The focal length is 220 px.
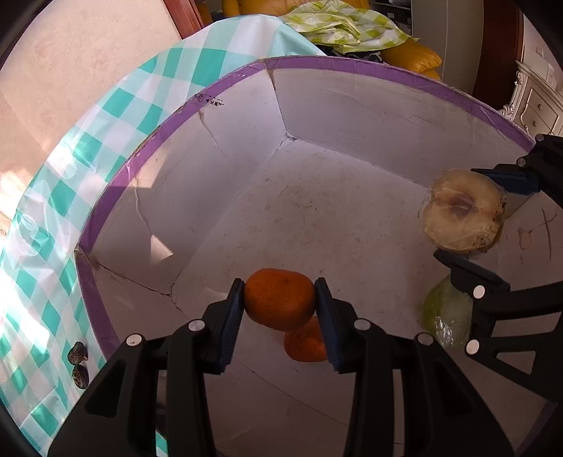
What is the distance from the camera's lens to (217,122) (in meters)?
0.18

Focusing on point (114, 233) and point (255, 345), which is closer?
point (114, 233)

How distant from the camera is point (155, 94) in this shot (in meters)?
0.29

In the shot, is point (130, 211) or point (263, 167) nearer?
point (130, 211)

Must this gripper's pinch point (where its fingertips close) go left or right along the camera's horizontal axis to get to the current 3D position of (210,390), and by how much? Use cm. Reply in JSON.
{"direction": "left", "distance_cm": 4.2}

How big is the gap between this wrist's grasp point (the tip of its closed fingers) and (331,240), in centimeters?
8.0

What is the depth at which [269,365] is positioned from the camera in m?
0.15

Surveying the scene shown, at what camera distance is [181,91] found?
0.833 ft

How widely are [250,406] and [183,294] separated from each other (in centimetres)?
13.0

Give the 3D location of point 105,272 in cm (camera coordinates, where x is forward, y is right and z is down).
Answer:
(11.8, -12.8, 3.0)

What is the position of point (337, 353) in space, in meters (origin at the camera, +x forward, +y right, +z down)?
(0.069, 0.021, 0.045)

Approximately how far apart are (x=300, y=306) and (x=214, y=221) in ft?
0.50

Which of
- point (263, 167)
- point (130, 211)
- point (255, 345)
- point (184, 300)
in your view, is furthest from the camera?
point (263, 167)

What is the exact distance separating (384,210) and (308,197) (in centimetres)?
7.7

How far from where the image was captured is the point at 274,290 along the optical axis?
0.334ft

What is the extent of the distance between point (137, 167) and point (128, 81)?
1.189 ft

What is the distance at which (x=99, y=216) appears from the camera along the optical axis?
0.12m

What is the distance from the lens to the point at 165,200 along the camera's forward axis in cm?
16.7

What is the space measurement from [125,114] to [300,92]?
1.147ft

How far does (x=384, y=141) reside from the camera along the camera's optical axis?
0.19 metres

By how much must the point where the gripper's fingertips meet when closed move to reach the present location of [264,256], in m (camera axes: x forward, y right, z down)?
(0.066, -0.015, -0.012)

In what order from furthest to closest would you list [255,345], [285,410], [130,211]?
[255,345] → [130,211] → [285,410]

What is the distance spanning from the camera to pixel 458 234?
0.320 ft

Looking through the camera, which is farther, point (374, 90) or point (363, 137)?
point (363, 137)

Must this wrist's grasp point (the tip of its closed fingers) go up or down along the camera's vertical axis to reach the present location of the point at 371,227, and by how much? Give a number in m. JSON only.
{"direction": "up", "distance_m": 0.038}

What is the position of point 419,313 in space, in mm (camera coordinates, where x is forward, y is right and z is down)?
(144, 115, 68)

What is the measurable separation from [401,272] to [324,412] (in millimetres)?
134
